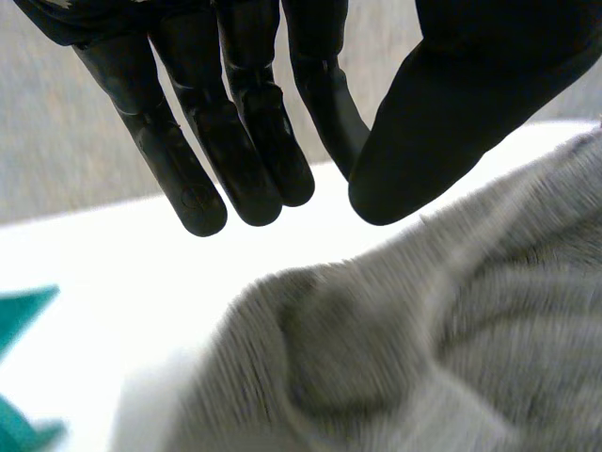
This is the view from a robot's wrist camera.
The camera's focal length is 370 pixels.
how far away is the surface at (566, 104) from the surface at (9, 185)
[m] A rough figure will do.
1.08 meters
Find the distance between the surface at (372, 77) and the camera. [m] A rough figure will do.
0.65 meters
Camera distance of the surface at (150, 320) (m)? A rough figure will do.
0.26 meters
